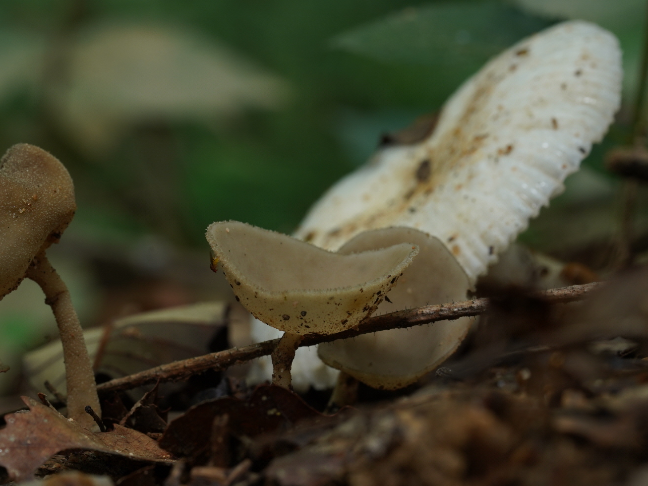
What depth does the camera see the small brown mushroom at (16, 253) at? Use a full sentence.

The camera is separated from the small brown mushroom at (16, 253) by 0.145m.

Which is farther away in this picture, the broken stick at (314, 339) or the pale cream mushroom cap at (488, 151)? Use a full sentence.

Of the broken stick at (314, 339) and the pale cream mushroom cap at (488, 151), the one farther from the camera is the pale cream mushroom cap.

